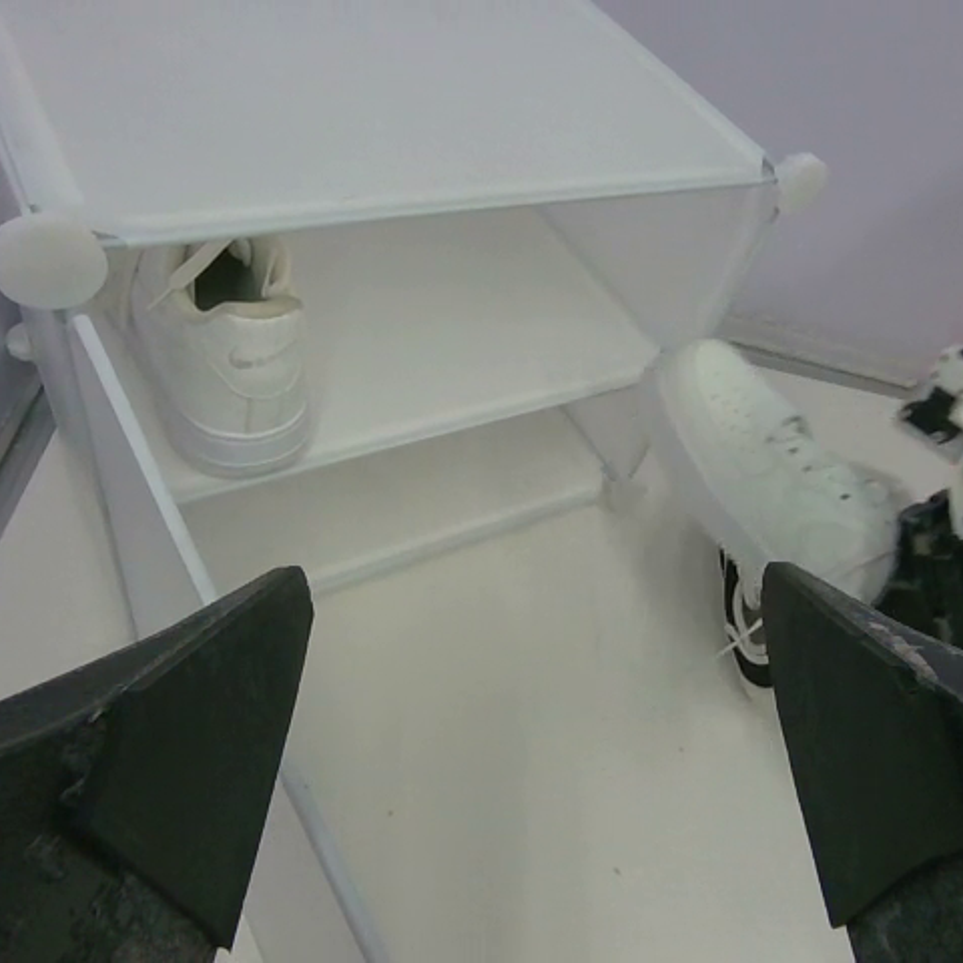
To bring the white sneaker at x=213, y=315 to the middle of the view, should the viewport pan left or right?
left
Which way would you flick the round white knob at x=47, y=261, right or left from the camera's view, to shrink its gap to the white sneaker?
right
If the round white knob were slid sideways to the farther side edge of the photo, which edge would it reach, right or left?
right
